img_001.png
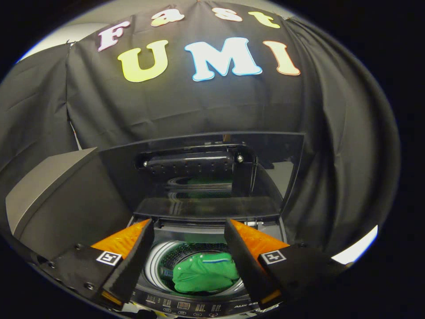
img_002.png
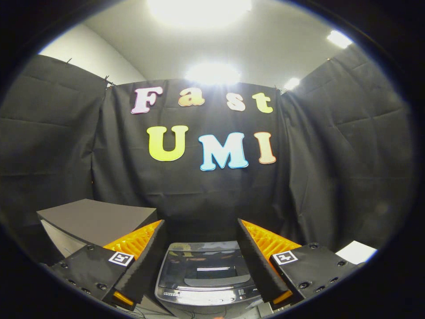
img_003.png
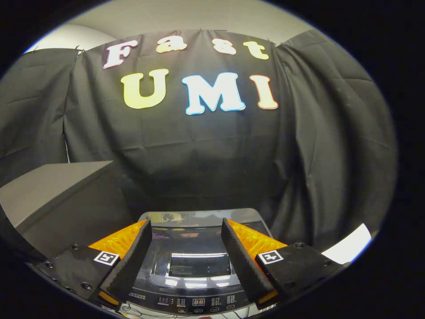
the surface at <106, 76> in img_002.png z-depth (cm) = 97.0
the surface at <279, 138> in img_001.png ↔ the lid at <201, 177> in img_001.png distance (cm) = 15.1
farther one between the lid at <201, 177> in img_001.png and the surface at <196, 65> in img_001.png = surface at <196, 65> in img_001.png
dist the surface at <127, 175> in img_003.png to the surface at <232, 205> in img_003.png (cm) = 74.5
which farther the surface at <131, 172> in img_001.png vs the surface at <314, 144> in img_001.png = surface at <314, 144> in img_001.png
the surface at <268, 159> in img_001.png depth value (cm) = 23.5
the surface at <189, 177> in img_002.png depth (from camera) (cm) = 101.7
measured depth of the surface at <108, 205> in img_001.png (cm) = 25.9
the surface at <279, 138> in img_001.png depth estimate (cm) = 21.5
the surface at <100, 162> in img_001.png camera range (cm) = 25.6
